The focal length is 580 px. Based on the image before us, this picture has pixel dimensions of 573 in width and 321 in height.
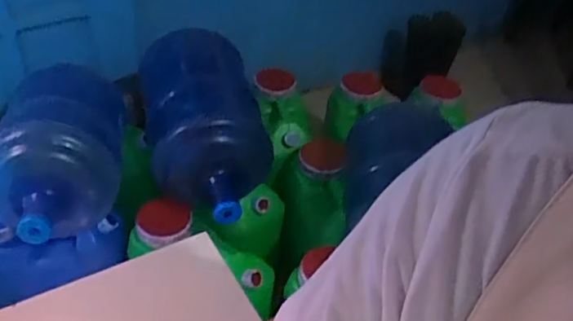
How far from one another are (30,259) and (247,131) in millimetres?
548

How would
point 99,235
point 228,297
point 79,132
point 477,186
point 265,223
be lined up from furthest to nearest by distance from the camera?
point 265,223 → point 99,235 → point 79,132 → point 228,297 → point 477,186

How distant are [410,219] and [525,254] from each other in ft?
0.174

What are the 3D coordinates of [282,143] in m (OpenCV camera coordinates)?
(-0.013, -0.049, 1.711)

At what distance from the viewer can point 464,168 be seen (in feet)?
0.834

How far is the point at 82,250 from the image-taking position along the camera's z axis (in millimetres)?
1282

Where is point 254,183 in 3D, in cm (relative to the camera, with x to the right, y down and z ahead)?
(-8.0, 5.7, 143.1)

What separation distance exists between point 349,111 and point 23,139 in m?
1.106

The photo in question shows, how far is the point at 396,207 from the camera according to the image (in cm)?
28.5

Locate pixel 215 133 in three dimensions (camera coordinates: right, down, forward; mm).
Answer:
(-152, -59, 1250)

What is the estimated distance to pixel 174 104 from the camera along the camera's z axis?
61.61 inches

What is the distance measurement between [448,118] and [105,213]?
1.213 metres

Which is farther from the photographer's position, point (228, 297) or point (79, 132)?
point (79, 132)

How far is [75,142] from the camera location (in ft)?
3.654

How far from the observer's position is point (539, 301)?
0.229 m

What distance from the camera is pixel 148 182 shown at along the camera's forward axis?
137.7 cm

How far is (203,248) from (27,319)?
0.584 ft

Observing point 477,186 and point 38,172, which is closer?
point 477,186

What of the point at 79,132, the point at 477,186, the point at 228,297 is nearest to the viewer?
the point at 477,186

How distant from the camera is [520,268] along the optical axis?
235mm

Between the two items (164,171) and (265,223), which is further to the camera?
(265,223)

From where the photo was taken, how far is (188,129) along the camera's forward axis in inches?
48.94

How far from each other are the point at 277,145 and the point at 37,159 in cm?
75.7
